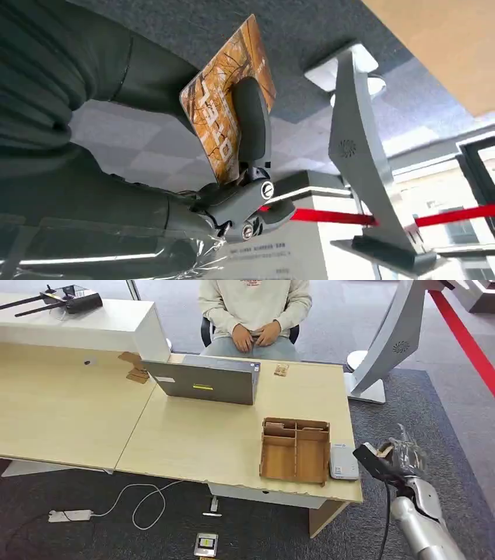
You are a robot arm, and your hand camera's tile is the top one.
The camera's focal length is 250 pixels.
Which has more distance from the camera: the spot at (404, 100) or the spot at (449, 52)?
the spot at (404, 100)
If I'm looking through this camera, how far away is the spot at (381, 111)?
about 6.7 feet
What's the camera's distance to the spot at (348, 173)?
about 3.8 feet
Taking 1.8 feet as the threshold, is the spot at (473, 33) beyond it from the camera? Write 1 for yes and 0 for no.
0
